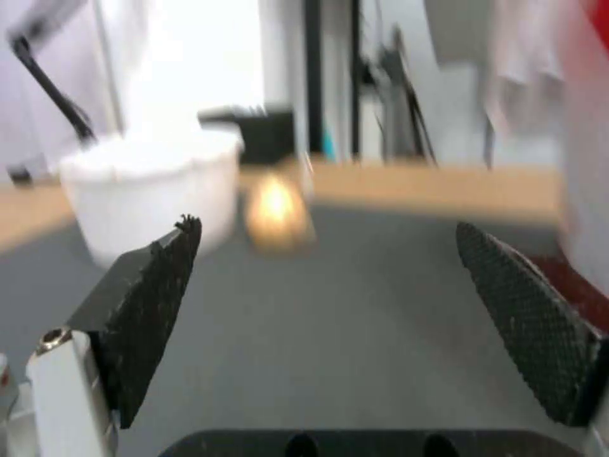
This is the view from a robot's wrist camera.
Kindly provide the distance between the spot at pixel (125, 318) and the spot at pixel (545, 328). Answer in m. Roughly is fine. 0.11 meters
The spot at pixel (195, 324) vs the spot at pixel (125, 318), which is nearer the lens? the spot at pixel (125, 318)
Report the depth value at the spot at pixel (26, 296). Answer in m. Roughly is fine. 0.32 meters
I want the one farther from the camera, the spot at pixel (592, 409) or the spot at pixel (188, 367). the spot at pixel (188, 367)
what is distance of the spot at pixel (545, 328) to the camera
Answer in m. Roughly is fine. 0.08 meters
